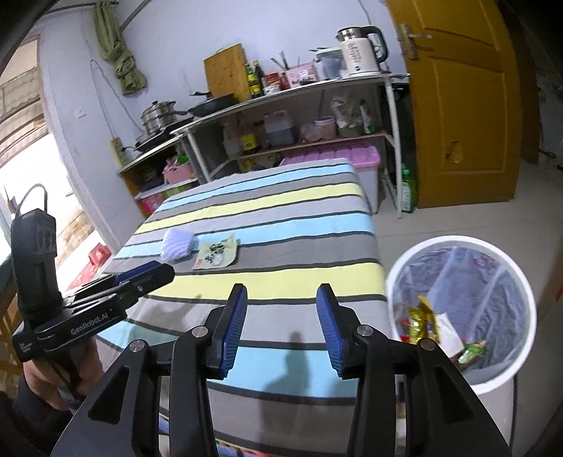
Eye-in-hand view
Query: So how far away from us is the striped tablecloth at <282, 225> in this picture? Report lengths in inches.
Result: 13.5
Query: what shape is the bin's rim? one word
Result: round
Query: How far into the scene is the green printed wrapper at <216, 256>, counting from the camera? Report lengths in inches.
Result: 12.9
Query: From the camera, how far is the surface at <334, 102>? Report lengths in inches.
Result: 35.9
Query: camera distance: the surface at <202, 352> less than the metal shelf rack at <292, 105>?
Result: yes
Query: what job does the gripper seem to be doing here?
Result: clearing trash off the table
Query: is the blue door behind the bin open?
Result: The door behind the bin is orange-brown, not blue.
